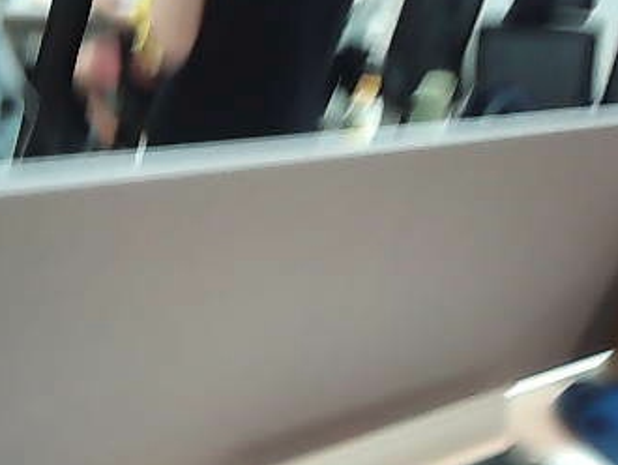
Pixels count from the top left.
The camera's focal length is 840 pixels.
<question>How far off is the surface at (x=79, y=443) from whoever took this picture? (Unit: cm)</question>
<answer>About 65.3 centimetres from the camera.</answer>
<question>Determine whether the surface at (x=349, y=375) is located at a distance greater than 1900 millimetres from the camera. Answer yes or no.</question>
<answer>No</answer>
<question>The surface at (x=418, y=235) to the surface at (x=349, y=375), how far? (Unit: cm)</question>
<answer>Close to 15.4 centimetres.</answer>
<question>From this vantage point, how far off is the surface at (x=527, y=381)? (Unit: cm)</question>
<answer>Approximately 103.4 centimetres.</answer>
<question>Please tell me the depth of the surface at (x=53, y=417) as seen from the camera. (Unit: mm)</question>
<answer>It's about 624 millimetres away.</answer>
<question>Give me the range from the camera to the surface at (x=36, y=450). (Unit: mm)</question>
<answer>Estimated at 630 millimetres.</answer>
